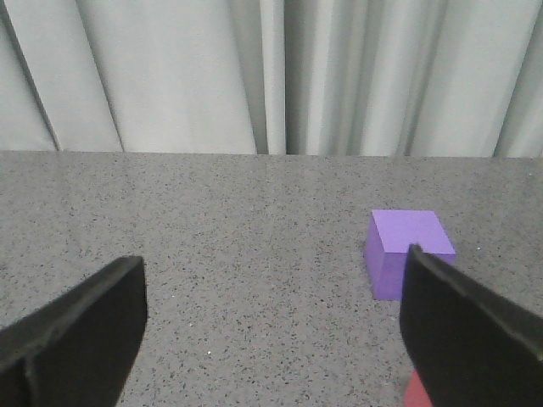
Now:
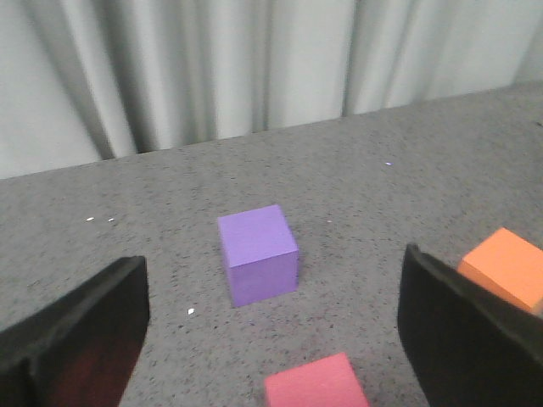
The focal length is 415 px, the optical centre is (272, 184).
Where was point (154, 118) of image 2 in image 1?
[311, 125]
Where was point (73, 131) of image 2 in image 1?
[244, 122]
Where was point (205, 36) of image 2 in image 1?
[376, 58]
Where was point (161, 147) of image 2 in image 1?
[309, 153]
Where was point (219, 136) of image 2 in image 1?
[363, 154]
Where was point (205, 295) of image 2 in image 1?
[346, 281]
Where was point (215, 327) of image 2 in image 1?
[356, 311]
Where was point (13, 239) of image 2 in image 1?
[183, 198]
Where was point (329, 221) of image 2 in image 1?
[478, 248]
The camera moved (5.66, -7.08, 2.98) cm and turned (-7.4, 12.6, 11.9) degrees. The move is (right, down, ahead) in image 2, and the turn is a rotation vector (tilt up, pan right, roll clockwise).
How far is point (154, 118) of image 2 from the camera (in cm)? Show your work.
Match in image 1: (311, 125)
Lens distortion: small
Without the rotation = (311, 125) rotated by (7.4, -12.6, -11.9) degrees = (200, 71)
Shift in y = 71 - 118 = -47 px
Pixels from centre = 71 - 184 = -113 px
Depth = (focal length * move down - pixels from centre * move ahead) / shift = (415 * (-7.08) - (-113) * 2.98) / (-47) = (-2938.2 - (-336.74)) / (-47) = -2601.46 / (-47) = 55.4 cm
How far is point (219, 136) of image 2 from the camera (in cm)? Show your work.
Match in image 1: (363, 154)
Lens distortion: small
Without the rotation = (363, 154) rotated by (7.4, -12.6, -11.9) degrees = (258, 92)
Shift in y = 92 - 136 = -44 px
Pixels from centre = 92 - 184 = -92 px
Depth = (focal length * move down - pixels from centre * move ahead) / shift = (415 * (-7.08) - (-92) * 2.98) / (-44) = (-2938.2 - (-274.16)) / (-44) = -2664.04 / (-44) = 60.5 cm
